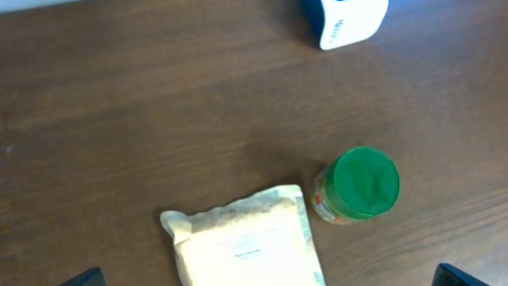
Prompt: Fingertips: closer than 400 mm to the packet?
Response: Yes

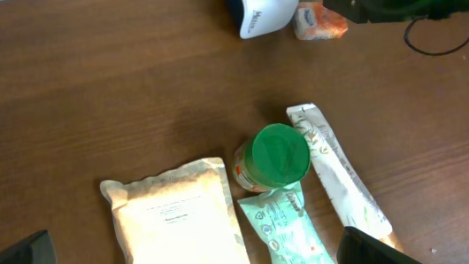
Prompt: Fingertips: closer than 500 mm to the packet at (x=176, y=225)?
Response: Yes

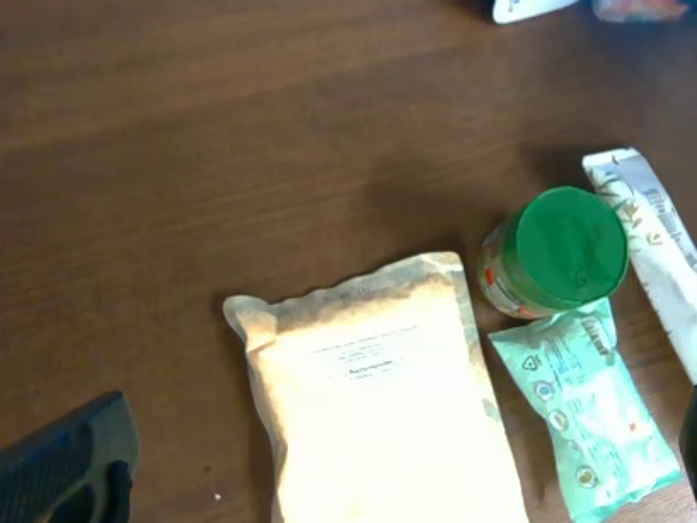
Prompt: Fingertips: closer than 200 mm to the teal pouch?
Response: No

